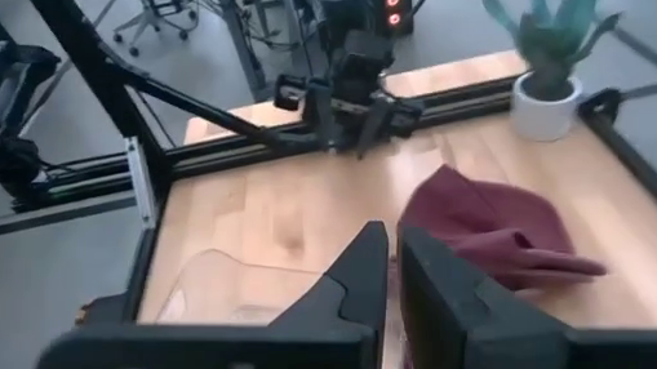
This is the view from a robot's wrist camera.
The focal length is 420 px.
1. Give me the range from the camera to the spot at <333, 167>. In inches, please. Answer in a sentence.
In this image, the depth of the spot at <333, 167> is roughly 29.6 in.
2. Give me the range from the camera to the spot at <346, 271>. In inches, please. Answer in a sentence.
In this image, the depth of the spot at <346, 271> is roughly 3.0 in.
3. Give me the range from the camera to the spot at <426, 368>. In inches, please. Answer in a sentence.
In this image, the depth of the spot at <426, 368> is roughly 3.2 in.
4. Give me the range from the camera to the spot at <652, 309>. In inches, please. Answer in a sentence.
In this image, the depth of the spot at <652, 309> is roughly 17.9 in.
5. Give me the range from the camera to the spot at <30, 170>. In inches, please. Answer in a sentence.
In this image, the depth of the spot at <30, 170> is roughly 32.2 in.
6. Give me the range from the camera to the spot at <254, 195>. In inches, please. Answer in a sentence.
In this image, the depth of the spot at <254, 195> is roughly 29.2 in.
